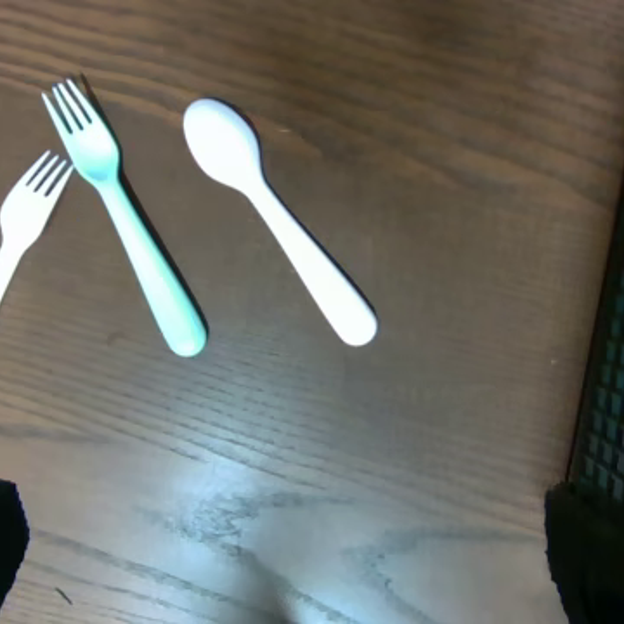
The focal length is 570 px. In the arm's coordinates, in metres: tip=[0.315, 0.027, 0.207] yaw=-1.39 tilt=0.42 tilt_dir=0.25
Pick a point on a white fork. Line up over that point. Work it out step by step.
White fork: at (37, 191)
Where the gripper would land: (287, 357)
Gap right in the picture ≈ -0.140 m
Gap up in the picture ≈ 0.090 m
Picture right, in the arm's axes = (cos(yaw), sin(yaw)) = (cos(-1.39), sin(-1.39)) = (0.180, -0.984)
Picture up, in the arm's axes = (-sin(yaw), cos(yaw)) = (0.984, 0.180)
Move = gap right × picture right + gap up × picture up = -0.140 × (0.180, -0.984) + 0.090 × (0.984, 0.180) = (0.063, 0.154) m
Goal = tip + move = (0.315, 0.027) + (0.063, 0.154) = (0.378, 0.181) m
Distance to move = √(0.063² + 0.154²) = 0.166 m
Lined up to begin with (within 0.02 m)? 0.166 ≥ 0.02, so no
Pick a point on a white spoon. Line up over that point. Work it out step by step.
White spoon: at (222, 139)
Where the gripper would land: (287, 357)
Gap right in the picture ≈ -0.036 m
Gap up in the picture ≈ 0.118 m
Picture right, in the arm's axes = (cos(yaw), sin(yaw)) = (cos(-1.39), sin(-1.39)) = (0.180, -0.984)
Picture up, in the arm's axes = (-sin(yaw), cos(yaw)) = (0.984, 0.180)
Move = gap right × picture right + gap up × picture up = -0.036 × (0.180, -0.984) + 0.118 × (0.984, 0.180) = (0.110, 0.057) m
Goal = tip + move = (0.315, 0.027) + (0.110, 0.057) = (0.425, 0.084) m
Distance to move = √(0.110² + 0.057²) = 0.124 m
Lined up to begin with (within 0.02 m)? 0.124 ≥ 0.02, so no
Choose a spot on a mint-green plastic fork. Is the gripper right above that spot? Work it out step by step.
Mint-green plastic fork: at (78, 122)
Where the gripper would land: (287, 357)
Gap right in the picture ≈ -0.116 m
Gap up in the picture ≈ 0.128 m
Picture right, in the arm's axes = (cos(yaw), sin(yaw)) = (cos(-1.39), sin(-1.39)) = (0.180, -0.984)
Picture up, in the arm's axes = (-sin(yaw), cos(yaw)) = (0.984, 0.180)
Move = gap right × picture right + gap up × picture up = -0.116 × (0.180, -0.984) + 0.128 × (0.984, 0.180) = (0.105, 0.137) m
Goal = tip + move = (0.315, 0.027) + (0.105, 0.137) = (0.420, 0.164) m
Distance to move = √(0.105² + 0.137²) = 0.173 m
Lined up (within 0.02 m)? 0.173 ≥ 0.02, so no
